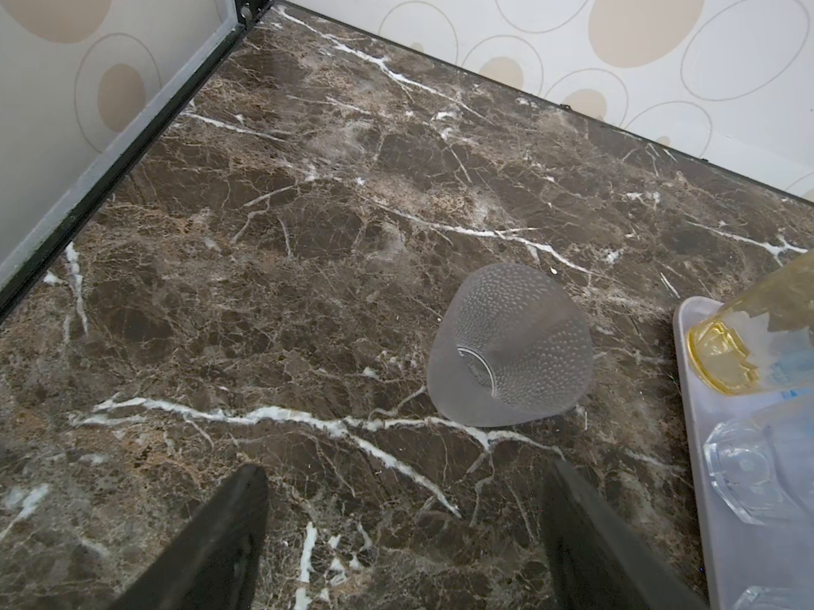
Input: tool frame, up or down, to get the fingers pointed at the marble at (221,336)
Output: down
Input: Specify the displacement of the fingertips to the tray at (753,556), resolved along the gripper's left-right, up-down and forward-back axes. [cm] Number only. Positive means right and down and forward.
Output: +23.9, +19.2, +8.7
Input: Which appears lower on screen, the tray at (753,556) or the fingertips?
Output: the tray at (753,556)
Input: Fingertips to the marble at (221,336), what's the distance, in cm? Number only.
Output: 20.9
